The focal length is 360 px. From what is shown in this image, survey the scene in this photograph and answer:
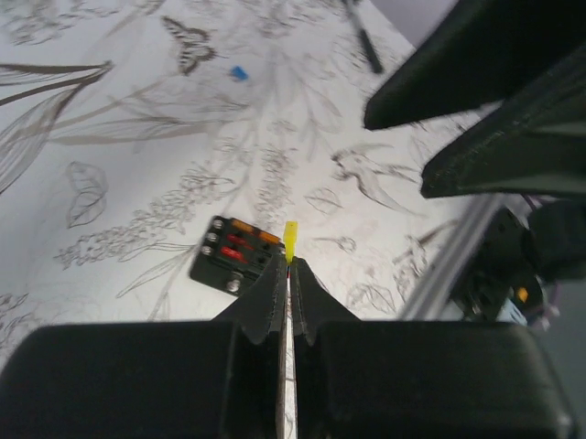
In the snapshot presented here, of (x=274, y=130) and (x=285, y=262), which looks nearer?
(x=285, y=262)

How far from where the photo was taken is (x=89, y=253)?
313mm

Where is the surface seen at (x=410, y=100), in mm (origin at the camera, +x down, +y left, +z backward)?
(-51, -49, -149)

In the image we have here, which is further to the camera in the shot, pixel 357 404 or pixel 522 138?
pixel 522 138

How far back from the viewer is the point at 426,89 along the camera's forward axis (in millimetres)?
148

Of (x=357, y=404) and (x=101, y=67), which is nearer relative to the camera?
(x=357, y=404)

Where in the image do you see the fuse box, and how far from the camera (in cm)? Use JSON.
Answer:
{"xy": [236, 255], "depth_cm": 33.5}

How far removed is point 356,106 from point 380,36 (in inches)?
7.04

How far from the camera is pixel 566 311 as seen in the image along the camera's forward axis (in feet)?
1.71

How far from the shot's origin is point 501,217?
523 mm

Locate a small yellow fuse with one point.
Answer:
(290, 240)

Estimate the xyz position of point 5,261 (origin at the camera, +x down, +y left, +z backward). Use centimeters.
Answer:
(3.3, 23.3, -28.8)

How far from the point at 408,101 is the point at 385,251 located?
0.31 meters

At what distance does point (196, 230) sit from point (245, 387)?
324 mm

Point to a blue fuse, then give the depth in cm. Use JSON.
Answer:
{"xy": [239, 72], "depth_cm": 44.9}

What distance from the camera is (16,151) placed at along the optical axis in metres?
0.32

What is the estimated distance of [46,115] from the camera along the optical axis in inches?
13.40

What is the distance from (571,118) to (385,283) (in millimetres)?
331

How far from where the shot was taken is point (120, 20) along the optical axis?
411 mm

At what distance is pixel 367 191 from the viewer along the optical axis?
18.23 inches
